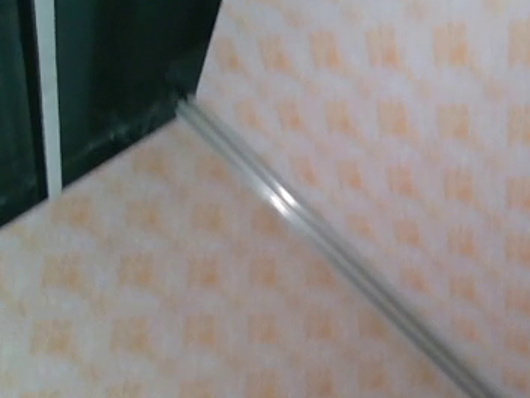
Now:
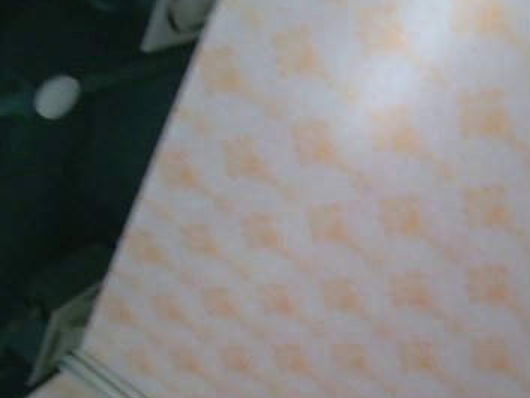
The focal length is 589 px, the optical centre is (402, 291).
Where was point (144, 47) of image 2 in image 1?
out of view
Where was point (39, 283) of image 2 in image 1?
[178, 67]
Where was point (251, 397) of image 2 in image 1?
[350, 161]
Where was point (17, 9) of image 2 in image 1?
out of view
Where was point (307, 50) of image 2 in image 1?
out of view
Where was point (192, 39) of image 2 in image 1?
out of view
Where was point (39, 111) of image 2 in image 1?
out of view
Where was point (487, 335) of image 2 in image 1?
out of view
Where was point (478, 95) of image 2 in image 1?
out of view
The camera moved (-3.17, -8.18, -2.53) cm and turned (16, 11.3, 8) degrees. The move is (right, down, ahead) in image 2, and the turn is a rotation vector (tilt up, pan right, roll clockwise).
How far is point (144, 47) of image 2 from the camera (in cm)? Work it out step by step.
Same point in image 1: out of view, so can't triangulate
Depth by eye ≈ 268.7 cm
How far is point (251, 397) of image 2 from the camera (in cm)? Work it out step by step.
Same point in image 1: (350, 161)
Lens distortion: small
With the camera's turn undone = (350, 161) rotated by (-16, -11.3, -8) degrees = (225, 343)
Parallax in y = 343 − 397 = -54 px
Pixels from centre = 343 − 291 = 52 px
Depth = (focal length × move down − pixels from centre × move ahead) / parallax = (589 × (-8.18) − 52 × (-2.53)) / (-54) = (-4818.02 − (-131.56)) / (-54) = -4686.46 / (-54) = 86.8 cm
